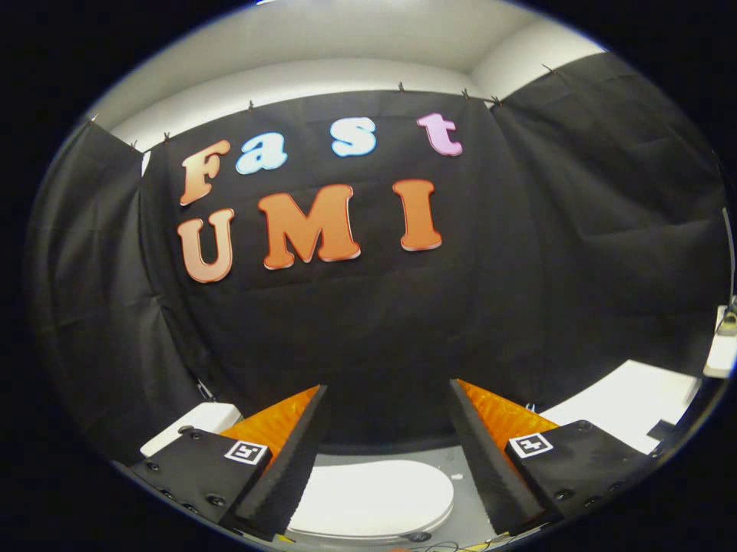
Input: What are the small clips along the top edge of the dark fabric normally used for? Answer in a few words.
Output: Holding fabric in place
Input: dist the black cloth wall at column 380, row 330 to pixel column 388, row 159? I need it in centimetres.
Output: 80.5 centimeters
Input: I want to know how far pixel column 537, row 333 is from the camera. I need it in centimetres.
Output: 94.0 centimeters
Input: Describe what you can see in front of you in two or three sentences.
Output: A black cloth hangs across the walls, with colorful letters on it spelling "Fast UMI". Two gripper fingers with orange parts and black-and-white markers reach in from the bottom, and a white surface with rounded ends lies between them. The upper wall and ceiling are pale.
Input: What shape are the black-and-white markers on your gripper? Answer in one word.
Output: Square
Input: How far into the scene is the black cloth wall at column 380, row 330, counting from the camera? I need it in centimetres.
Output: 94.6 centimeters
